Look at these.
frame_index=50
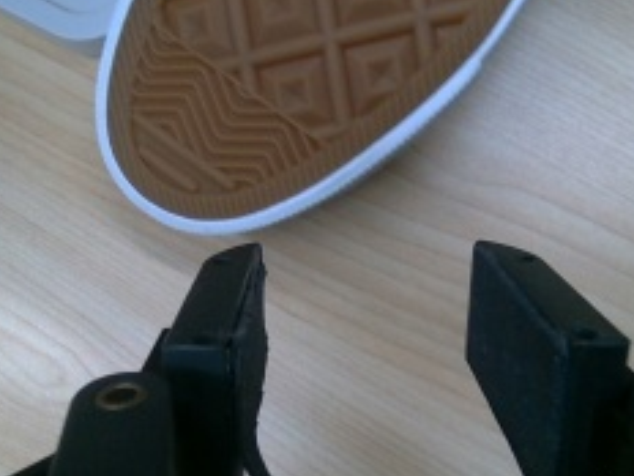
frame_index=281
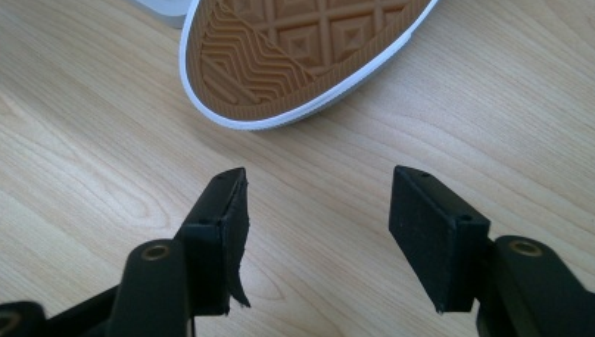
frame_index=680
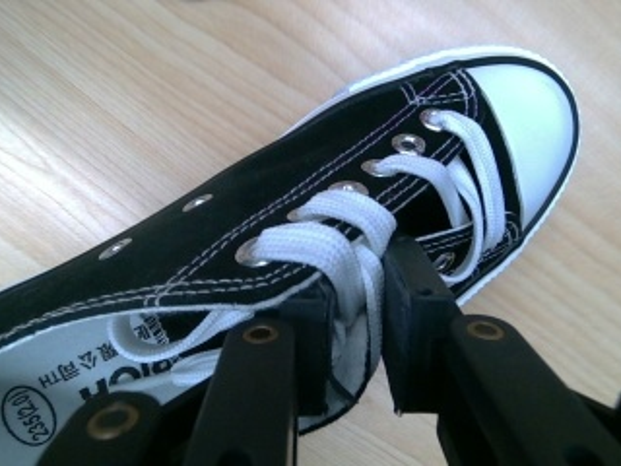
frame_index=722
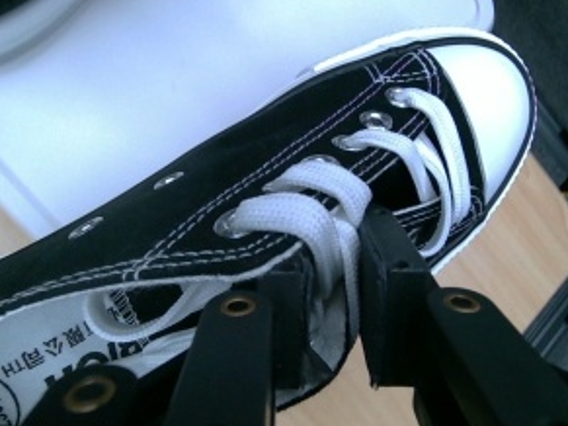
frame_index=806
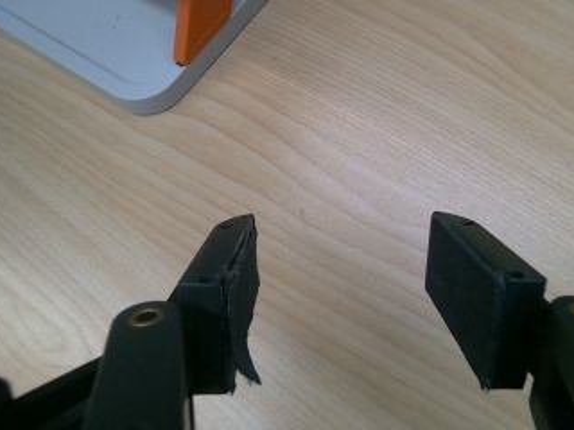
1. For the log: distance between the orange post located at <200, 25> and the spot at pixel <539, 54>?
0.170 metres
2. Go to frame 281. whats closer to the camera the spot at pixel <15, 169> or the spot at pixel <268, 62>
The spot at pixel <268, 62>
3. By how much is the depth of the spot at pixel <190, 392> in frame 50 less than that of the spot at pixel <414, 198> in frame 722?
0.065 metres
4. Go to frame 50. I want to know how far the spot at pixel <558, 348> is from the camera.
0.072 metres
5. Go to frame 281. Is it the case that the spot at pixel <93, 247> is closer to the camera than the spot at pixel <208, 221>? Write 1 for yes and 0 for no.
0
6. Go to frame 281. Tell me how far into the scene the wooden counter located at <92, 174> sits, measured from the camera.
0.184 metres
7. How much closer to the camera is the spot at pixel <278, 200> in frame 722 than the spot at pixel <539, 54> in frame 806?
0.093 metres
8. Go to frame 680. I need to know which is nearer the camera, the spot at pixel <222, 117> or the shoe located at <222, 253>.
The shoe located at <222, 253>
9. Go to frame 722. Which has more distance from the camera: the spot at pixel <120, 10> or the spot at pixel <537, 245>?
The spot at pixel <537, 245>
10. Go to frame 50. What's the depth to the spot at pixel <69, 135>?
0.210 metres
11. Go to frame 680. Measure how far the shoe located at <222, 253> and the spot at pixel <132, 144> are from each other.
0.123 metres
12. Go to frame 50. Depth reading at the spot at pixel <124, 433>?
0.063 metres
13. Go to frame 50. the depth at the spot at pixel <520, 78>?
0.203 metres
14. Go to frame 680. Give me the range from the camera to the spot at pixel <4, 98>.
0.190 metres
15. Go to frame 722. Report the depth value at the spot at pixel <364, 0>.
0.214 metres
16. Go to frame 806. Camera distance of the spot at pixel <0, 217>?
0.192 metres
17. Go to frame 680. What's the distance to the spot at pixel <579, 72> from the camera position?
0.196 metres
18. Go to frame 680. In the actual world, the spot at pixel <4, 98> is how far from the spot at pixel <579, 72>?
0.265 metres
